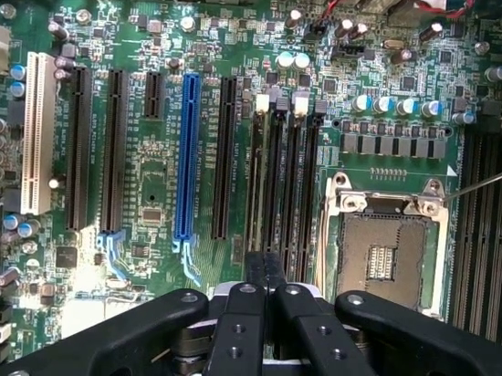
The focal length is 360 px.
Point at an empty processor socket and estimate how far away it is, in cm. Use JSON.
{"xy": [386, 253], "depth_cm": 20.8}
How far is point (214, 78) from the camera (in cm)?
20.2
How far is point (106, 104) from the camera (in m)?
0.19
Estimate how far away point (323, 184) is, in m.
0.21
